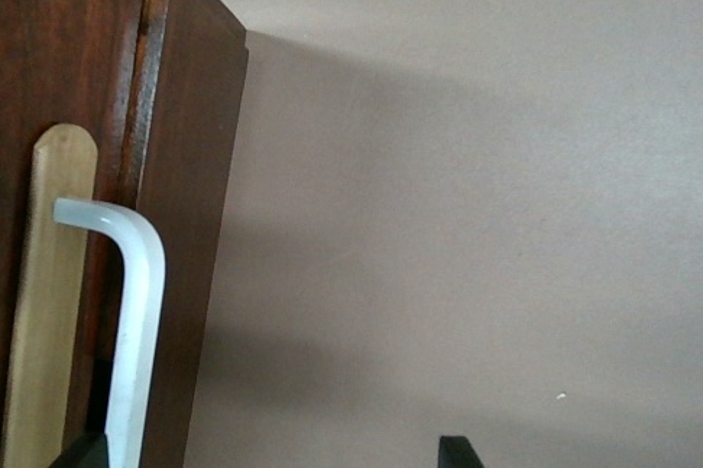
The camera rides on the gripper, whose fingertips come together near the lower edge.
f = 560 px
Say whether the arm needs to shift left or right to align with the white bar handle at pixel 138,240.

I'm going with left.

